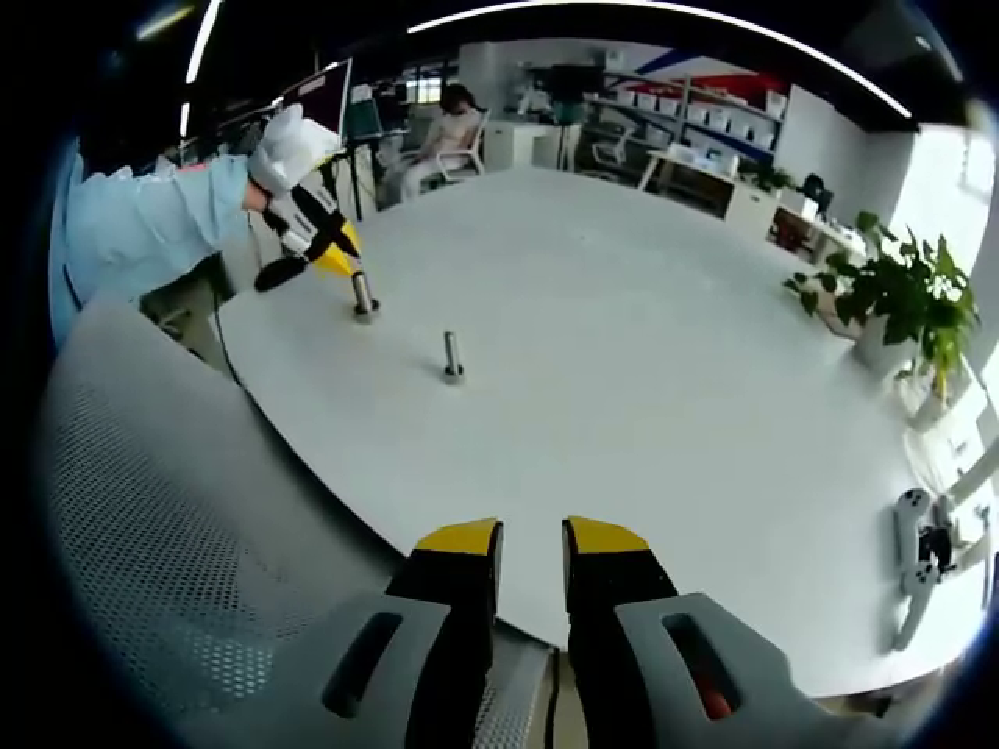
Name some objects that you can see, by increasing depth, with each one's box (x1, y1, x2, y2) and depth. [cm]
metal bolt: [443, 331, 464, 384]; 32.7 cm
white desk: [220, 169, 982, 696]; 37.6 cm
metal bolt: [351, 272, 379, 323]; 38.5 cm
white cabinet: [724, 183, 777, 240]; 193.1 cm
green potted plant: [741, 162, 795, 195]; 201.6 cm
white office chair: [436, 109, 490, 183]; 214.9 cm
white desk: [484, 120, 582, 172]; 294.0 cm
white cabinet: [484, 120, 546, 172]; 295.4 cm
white office chair: [584, 128, 635, 183]; 355.4 cm

